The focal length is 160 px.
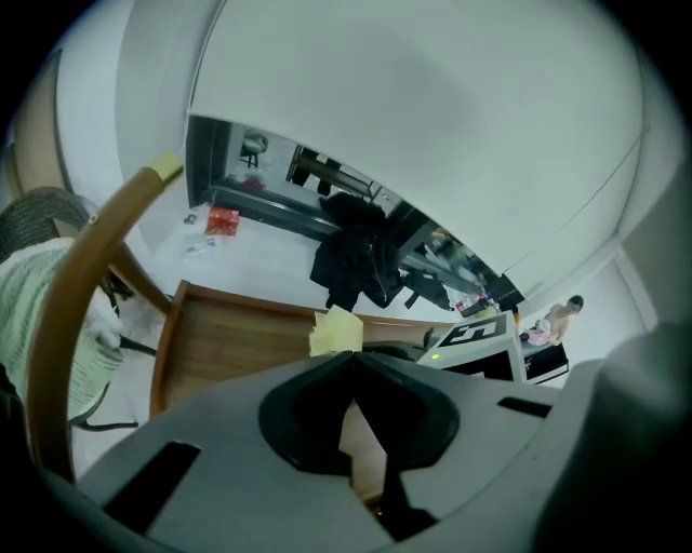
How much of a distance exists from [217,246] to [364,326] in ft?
1.74

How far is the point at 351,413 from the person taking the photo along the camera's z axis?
6.87 inches

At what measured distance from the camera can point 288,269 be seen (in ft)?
1.82

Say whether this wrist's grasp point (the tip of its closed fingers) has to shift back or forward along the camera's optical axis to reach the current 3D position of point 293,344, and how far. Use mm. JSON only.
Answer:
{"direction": "forward", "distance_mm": 77}

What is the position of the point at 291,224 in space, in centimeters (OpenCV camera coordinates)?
(-24.3, -21.0, 63.1)

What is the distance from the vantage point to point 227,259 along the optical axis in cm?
45.1

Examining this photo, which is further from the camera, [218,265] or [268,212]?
[268,212]

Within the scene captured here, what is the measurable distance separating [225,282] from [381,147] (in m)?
0.58

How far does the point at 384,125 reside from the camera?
311mm

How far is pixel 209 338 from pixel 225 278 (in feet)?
1.22

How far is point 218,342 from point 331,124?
1.549 ft

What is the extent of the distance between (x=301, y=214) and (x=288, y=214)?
6.2 centimetres

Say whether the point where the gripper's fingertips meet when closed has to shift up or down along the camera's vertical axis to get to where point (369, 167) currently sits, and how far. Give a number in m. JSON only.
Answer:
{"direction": "up", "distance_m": 0.347}

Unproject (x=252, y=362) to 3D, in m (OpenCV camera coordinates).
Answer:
(-0.109, 0.097, 0.152)

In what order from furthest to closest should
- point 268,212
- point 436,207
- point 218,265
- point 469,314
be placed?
point 469,314 > point 268,212 > point 436,207 > point 218,265

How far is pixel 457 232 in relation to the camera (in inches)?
23.62

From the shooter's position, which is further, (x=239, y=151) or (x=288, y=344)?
(x=239, y=151)

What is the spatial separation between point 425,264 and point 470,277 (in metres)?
0.95

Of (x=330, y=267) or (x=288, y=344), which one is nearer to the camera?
(x=288, y=344)

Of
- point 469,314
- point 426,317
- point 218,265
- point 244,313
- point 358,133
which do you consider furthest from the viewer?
point 469,314

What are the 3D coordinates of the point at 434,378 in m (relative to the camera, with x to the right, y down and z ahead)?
(0.037, 0.047, 0.061)

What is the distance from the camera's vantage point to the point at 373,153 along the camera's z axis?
0.37 metres

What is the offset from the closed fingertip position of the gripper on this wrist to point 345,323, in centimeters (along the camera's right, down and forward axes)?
(-1.4, 0.7, 8.6)

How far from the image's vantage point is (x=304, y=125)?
29.9 cm

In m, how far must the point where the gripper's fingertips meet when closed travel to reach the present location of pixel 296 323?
0.12

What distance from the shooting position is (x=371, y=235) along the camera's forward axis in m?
0.65

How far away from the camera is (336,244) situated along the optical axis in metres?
0.62
